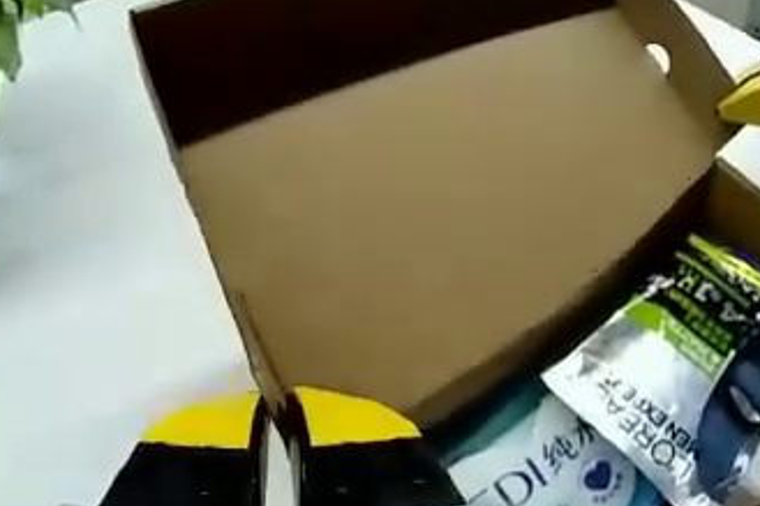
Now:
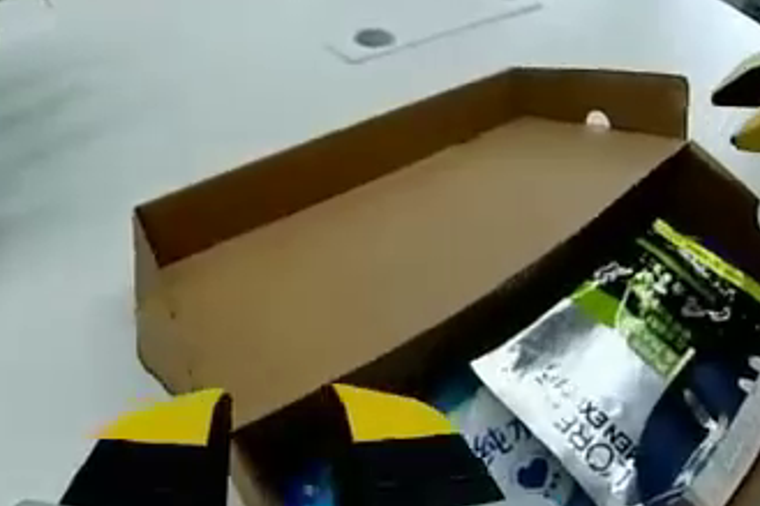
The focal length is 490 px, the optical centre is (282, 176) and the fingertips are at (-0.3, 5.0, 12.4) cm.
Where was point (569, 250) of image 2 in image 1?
[624, 264]
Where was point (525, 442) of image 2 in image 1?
[590, 446]
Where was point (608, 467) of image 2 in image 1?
[672, 462]
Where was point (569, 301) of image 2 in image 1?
[621, 313]
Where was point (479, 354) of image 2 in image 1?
[548, 365]
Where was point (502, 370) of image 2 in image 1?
[568, 378]
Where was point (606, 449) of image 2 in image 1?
[668, 445]
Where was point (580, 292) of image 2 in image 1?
[631, 304]
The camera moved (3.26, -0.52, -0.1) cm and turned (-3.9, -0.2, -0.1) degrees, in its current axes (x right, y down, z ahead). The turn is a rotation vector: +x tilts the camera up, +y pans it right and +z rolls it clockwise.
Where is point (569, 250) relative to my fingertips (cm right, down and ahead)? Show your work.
Match in image 1: (624, 264)
Lens distortion: too large to triangulate
Depth by eye ≈ 19.1 cm
Right of the camera ≈ 12.9 cm
Down from the camera ≈ 3.3 cm
Offset = (right, down, depth) - fingertips = (12.9, 3.3, 19.1) - (-0.3, 5.0, 12.4) = (13.2, -1.7, 6.7) cm
Between the fingers? no
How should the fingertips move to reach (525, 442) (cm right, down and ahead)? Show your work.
Match in image 1: (590, 446)
Lens distortion: too large to triangulate
Depth by eye ≈ 17.4 cm
Right of the camera ≈ 10.8 cm
Down from the camera ≈ 11.8 cm
Offset = (right, down, depth) - fingertips = (10.8, 11.8, 17.4) - (-0.3, 5.0, 12.4) = (11.1, 6.8, 5.0) cm
Between the fingers? no
